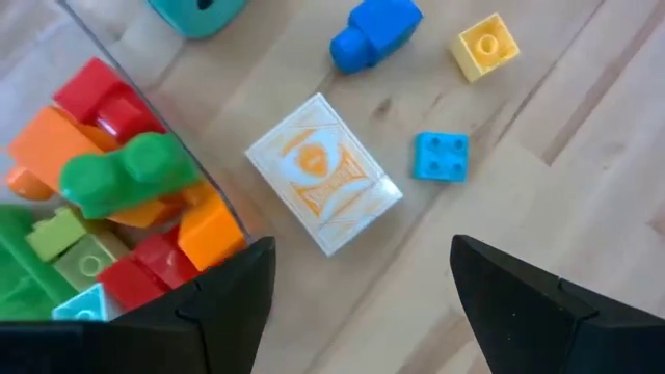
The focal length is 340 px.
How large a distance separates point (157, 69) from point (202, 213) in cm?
12.6

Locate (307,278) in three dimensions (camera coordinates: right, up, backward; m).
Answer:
(-0.021, -0.065, -0.246)

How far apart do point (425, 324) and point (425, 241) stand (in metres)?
0.062

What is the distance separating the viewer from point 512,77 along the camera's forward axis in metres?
0.251

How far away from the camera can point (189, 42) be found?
24.1 cm

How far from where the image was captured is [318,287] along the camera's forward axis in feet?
0.810

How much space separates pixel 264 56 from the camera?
0.243 meters

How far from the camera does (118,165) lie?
0.173m

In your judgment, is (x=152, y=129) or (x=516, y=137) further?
(x=516, y=137)

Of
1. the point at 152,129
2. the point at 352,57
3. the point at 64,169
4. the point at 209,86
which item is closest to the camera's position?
the point at 64,169

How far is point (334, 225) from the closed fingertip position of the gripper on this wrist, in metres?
0.118

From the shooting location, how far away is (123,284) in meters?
0.184

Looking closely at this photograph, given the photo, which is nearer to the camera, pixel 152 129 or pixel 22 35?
pixel 152 129

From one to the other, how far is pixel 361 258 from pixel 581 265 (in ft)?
0.555

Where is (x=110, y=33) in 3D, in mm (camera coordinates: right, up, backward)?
(-161, 112, -238)

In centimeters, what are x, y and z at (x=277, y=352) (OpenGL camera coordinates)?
(-4.2, -12.0, -24.6)

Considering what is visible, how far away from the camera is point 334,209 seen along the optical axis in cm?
22.7

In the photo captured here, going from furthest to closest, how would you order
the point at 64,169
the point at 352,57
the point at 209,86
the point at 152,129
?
the point at 209,86, the point at 352,57, the point at 152,129, the point at 64,169

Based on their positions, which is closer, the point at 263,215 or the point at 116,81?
the point at 116,81

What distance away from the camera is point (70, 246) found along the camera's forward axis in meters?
0.208

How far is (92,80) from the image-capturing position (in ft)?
0.570

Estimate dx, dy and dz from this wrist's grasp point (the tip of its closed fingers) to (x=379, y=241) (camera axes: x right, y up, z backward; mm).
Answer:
(23, -19, -139)

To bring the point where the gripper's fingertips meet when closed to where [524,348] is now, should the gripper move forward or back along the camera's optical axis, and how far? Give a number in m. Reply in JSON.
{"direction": "back", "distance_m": 0.037}

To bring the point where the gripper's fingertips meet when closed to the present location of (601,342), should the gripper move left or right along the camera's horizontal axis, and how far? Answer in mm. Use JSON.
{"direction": "right", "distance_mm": 33}

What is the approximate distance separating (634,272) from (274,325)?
0.276m

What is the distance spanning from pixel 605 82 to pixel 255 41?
0.265m
